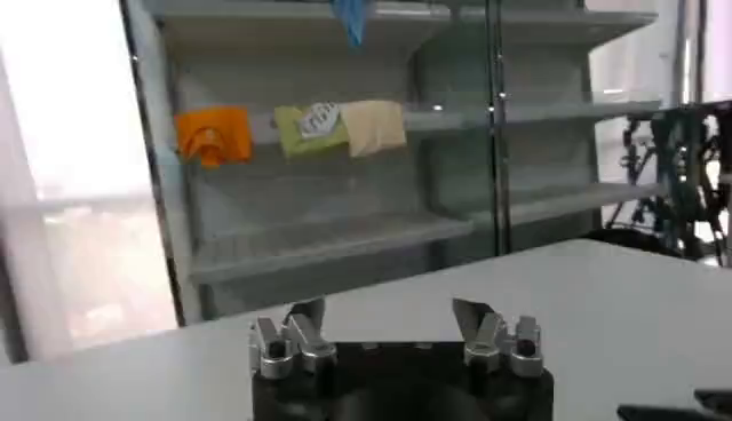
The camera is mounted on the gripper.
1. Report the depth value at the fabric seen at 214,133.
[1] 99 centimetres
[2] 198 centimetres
[1]
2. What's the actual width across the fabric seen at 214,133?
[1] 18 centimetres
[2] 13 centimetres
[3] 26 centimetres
[1]
